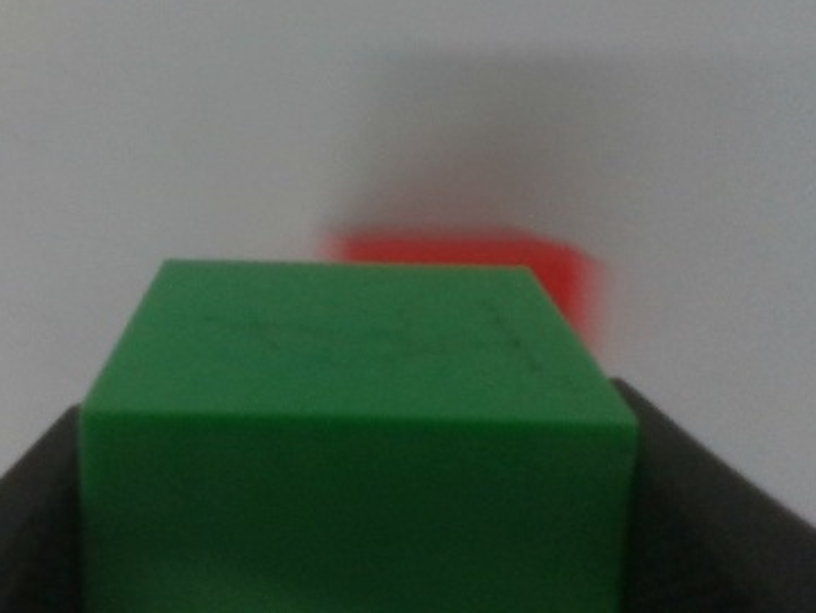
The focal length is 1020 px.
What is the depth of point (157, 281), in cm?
15.6
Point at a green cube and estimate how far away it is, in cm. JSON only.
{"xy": [358, 428], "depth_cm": 11.0}
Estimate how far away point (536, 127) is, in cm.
25.5
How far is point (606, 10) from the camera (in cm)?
25.5
